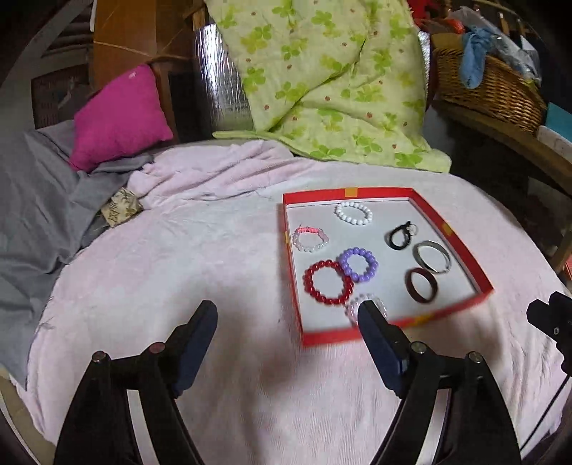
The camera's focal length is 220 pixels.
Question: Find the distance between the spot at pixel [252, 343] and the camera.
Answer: 8.2 in.

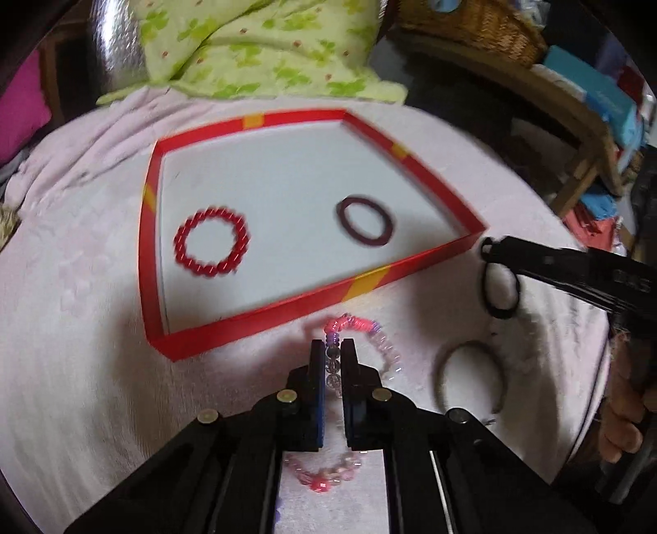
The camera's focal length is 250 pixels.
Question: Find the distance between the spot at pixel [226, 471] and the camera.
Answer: 2.2 in.

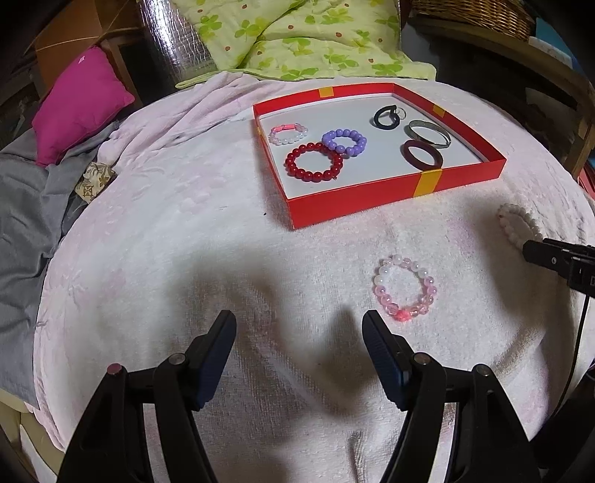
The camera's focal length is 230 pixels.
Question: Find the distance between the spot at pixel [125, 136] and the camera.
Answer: 15.1 in.

